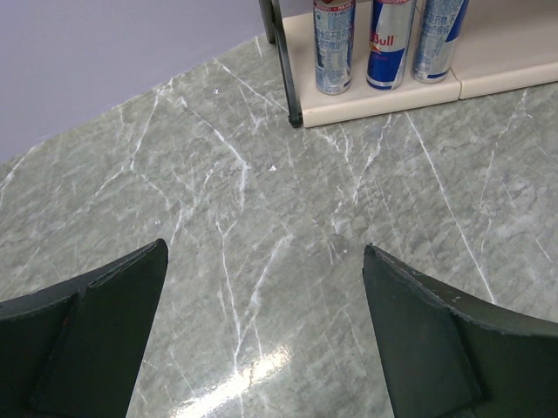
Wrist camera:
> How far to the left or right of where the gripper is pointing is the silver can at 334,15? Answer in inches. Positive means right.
2.7
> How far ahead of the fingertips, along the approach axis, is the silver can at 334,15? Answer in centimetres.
35.6
